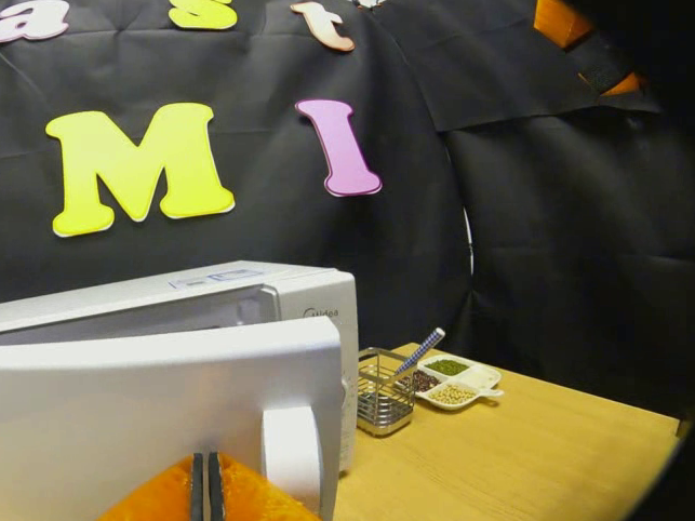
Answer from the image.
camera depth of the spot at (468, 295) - 102.8 cm
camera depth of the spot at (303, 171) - 74.2 cm
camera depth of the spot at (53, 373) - 9.2 cm
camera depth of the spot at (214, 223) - 62.3 cm
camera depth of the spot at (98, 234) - 47.8 cm
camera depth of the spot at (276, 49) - 72.9 cm
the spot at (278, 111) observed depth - 72.6 cm
